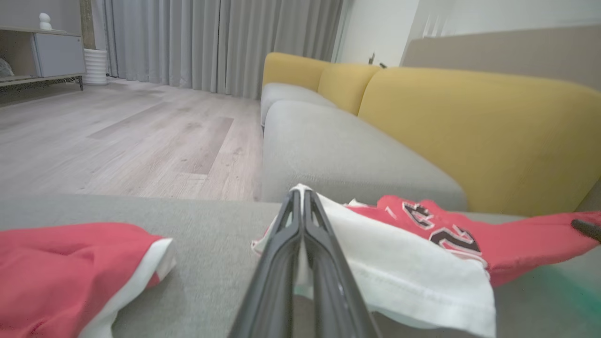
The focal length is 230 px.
I'd like to know which is nearer the camera: pixel [452, 126] or the white cloth at [412, 277].

the white cloth at [412, 277]

So which is further, pixel [310, 51] or pixel [376, 69]?

pixel [310, 51]

i need the depth for pixel [522, 50]

86.4 cm

At what distance from the camera does pixel [380, 234] appear?

11.1 cm

Of pixel [64, 139] and pixel [113, 108], is the latter farther from the camera? (yes/no)

yes

How far is pixel [376, 69] away from the white cloth at [412, 277]?

163.5 cm

